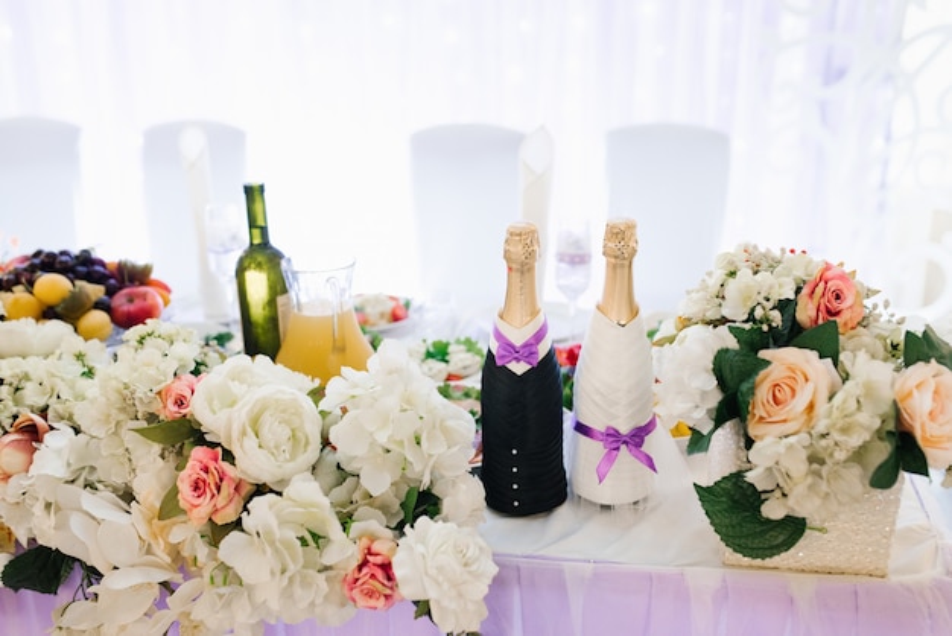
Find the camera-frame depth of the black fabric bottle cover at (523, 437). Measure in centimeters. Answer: 136.3 centimeters
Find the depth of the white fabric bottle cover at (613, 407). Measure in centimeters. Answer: 135.9 centimeters
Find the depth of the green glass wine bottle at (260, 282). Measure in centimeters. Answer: 167.0 centimeters
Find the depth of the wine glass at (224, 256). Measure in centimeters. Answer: 200.3 centimeters
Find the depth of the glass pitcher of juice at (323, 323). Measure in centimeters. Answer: 152.6 centimeters
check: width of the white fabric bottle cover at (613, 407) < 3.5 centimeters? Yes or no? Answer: No
